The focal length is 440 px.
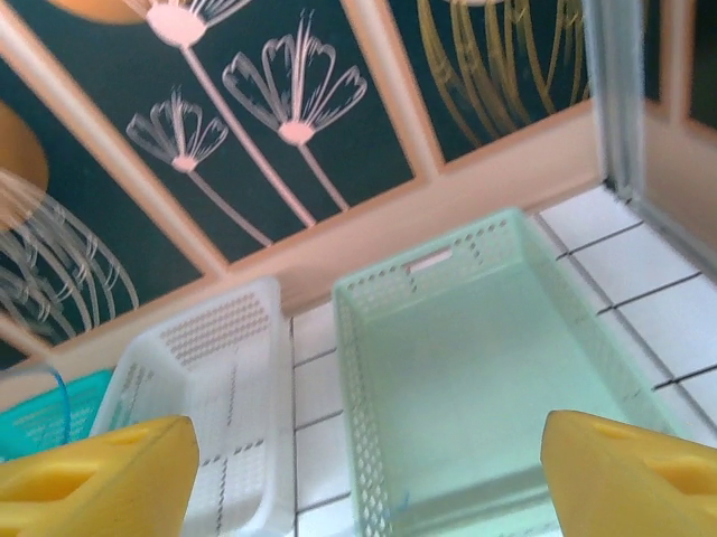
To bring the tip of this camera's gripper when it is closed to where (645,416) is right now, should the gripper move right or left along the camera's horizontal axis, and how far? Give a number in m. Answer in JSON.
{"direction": "right", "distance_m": 0.231}

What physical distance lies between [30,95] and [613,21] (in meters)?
0.666

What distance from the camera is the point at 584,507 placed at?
0.077 metres

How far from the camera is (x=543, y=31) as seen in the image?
20.45 inches

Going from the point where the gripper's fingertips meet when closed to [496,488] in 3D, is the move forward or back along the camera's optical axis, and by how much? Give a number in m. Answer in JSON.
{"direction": "forward", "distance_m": 0.312}

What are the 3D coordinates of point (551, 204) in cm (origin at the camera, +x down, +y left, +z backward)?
(-10.2, -28.5, -64.8)

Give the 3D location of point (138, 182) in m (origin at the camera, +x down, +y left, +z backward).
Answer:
(-0.118, 0.287, -0.575)

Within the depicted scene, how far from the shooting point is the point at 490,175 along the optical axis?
0.631 m

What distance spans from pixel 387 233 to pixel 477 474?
0.365 meters

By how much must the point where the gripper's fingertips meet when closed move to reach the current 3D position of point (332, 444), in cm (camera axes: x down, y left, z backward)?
(16.5, 3.2, -42.0)

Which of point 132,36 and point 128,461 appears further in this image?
point 132,36

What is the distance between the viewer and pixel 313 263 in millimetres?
690

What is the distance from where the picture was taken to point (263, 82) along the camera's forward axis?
0.517 metres

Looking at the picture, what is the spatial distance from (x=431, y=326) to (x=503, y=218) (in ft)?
0.528

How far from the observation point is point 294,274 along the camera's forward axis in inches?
27.55

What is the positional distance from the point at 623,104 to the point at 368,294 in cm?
40.6

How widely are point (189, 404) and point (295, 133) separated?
42.1 centimetres

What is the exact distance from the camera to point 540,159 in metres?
0.625

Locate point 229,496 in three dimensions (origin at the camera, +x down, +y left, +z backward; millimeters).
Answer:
(263, 152, -518)

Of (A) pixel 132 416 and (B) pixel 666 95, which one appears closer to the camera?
(B) pixel 666 95

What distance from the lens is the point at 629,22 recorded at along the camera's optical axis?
1.608ft

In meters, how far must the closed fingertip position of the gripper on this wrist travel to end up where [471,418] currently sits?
0.403

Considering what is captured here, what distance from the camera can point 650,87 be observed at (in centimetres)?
51.7

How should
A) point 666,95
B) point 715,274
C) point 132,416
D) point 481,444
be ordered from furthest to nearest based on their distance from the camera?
point 132,416, point 666,95, point 715,274, point 481,444

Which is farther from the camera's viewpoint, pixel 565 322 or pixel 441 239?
pixel 441 239

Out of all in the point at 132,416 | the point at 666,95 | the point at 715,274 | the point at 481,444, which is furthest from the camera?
the point at 132,416

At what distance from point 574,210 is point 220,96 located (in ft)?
1.601
